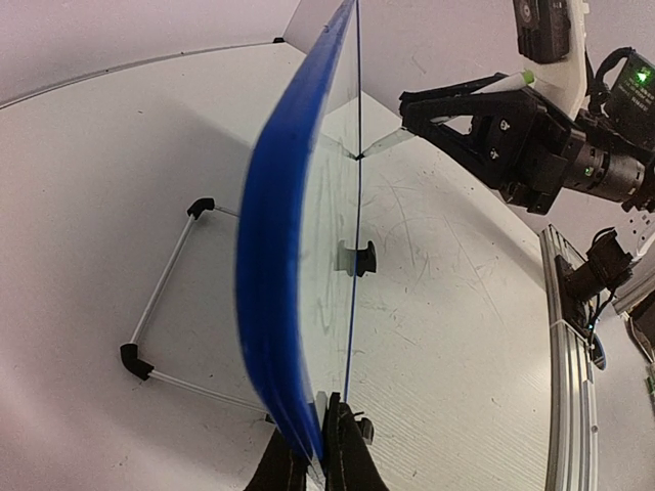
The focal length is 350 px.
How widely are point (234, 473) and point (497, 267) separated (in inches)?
17.62

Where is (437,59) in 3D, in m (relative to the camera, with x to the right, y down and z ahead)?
(0.240, -0.363, 0.615)

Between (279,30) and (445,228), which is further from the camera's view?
(279,30)

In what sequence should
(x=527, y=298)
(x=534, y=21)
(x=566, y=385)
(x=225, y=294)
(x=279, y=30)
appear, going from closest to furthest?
1. (x=534, y=21)
2. (x=225, y=294)
3. (x=566, y=385)
4. (x=527, y=298)
5. (x=279, y=30)

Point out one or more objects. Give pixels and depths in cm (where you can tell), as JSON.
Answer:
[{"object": "wire stand", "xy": [159, 285]}, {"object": "board", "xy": [274, 266], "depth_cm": 4.6}, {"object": "white pen", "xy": [506, 83], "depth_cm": 18.7}]

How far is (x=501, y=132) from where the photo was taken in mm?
191

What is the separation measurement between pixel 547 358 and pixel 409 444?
0.291 metres

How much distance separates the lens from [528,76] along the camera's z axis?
17.9 centimetres

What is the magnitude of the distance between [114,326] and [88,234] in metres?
0.078

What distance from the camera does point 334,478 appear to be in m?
0.063

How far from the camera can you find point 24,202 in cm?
20.9

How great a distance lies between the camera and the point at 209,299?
0.243m

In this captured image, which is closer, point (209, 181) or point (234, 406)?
point (234, 406)

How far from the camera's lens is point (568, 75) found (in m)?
0.158

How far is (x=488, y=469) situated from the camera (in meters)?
0.245

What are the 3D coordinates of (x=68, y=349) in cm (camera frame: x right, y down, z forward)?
(-15.6, 6.8, 17.0)

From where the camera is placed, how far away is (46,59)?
295mm

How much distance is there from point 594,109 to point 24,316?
0.421 meters
